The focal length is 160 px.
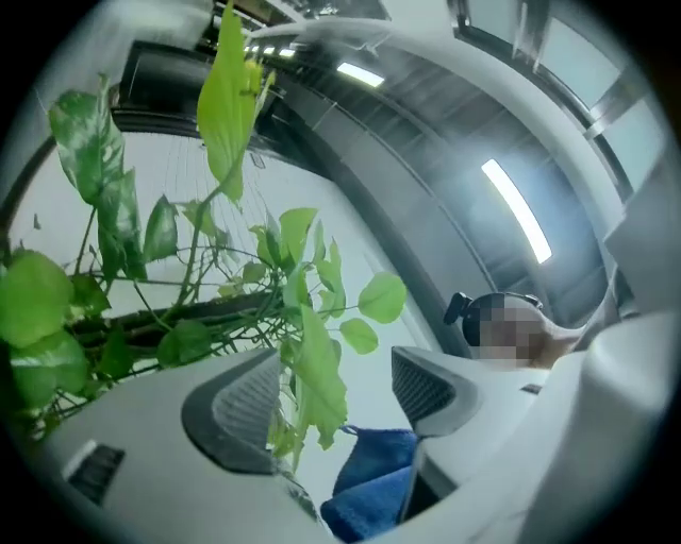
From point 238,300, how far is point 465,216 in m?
2.469

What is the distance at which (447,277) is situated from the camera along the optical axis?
1.763 meters

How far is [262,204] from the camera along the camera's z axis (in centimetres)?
112.5

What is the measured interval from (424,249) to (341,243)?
1.077m

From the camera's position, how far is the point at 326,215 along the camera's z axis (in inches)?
69.09

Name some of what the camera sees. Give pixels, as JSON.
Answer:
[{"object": "pale leaf", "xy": [317, 377]}]

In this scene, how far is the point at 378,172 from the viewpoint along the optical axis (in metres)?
1.993

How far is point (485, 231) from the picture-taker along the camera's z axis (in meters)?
1.585

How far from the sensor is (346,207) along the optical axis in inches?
91.33

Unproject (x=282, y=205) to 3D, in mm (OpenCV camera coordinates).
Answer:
(-486, -564, 1295)

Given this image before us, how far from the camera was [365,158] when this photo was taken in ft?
6.705

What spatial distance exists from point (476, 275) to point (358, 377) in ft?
5.773

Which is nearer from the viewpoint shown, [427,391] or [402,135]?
[427,391]

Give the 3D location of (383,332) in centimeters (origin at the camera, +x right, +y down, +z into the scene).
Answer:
(40.1, 55.1, 135.1)

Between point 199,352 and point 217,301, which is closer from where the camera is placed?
point 199,352

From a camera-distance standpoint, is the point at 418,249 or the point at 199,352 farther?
the point at 418,249

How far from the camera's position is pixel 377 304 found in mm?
372

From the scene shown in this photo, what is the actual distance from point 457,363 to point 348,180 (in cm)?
290.9
